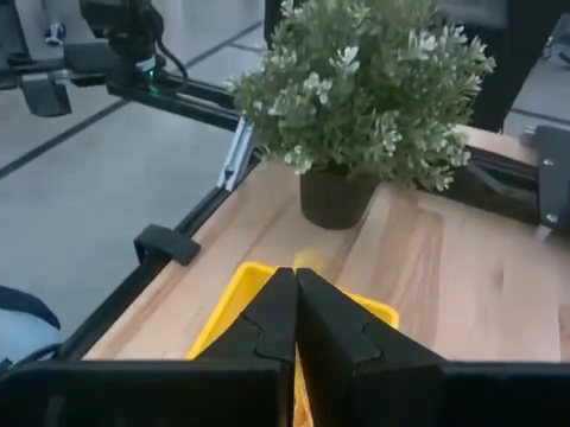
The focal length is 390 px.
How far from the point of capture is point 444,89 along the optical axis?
0.266 metres

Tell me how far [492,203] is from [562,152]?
13.3cm

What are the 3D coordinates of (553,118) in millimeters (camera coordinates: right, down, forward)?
(1566, -558, 2352)

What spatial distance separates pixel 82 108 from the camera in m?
2.117

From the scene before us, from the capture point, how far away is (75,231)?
143.0cm

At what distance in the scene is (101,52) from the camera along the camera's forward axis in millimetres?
493

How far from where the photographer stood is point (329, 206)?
0.366 metres

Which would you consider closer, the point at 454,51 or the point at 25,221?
the point at 454,51

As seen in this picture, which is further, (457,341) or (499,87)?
(499,87)

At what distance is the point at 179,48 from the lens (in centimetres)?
266.2

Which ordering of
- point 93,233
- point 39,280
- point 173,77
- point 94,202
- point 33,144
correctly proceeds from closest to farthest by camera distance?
point 173,77, point 39,280, point 93,233, point 94,202, point 33,144

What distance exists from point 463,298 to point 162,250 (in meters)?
0.268

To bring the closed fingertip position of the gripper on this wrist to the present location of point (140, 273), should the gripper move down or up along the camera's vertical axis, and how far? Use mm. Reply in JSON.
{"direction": "down", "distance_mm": 34}

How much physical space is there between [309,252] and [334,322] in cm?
29.4

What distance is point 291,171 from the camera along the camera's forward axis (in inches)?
17.96

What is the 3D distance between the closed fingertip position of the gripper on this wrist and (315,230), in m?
0.279

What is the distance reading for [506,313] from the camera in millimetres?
334

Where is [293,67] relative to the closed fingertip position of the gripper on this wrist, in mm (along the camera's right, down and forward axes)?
(3, -121, 159)

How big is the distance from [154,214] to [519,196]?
1.359 m

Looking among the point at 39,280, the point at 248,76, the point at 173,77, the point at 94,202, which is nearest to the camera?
the point at 248,76

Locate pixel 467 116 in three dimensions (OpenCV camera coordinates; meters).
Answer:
(0.128, -0.068, 0.282)

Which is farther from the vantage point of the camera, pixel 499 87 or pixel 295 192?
pixel 499 87

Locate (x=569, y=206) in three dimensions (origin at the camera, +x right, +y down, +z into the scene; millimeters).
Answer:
(284, -6, 403)

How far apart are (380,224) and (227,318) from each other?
0.205 metres

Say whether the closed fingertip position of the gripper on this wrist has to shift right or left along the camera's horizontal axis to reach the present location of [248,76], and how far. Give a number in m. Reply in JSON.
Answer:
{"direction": "left", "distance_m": 0.032}

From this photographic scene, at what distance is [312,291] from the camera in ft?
0.293

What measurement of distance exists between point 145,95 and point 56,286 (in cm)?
99.1
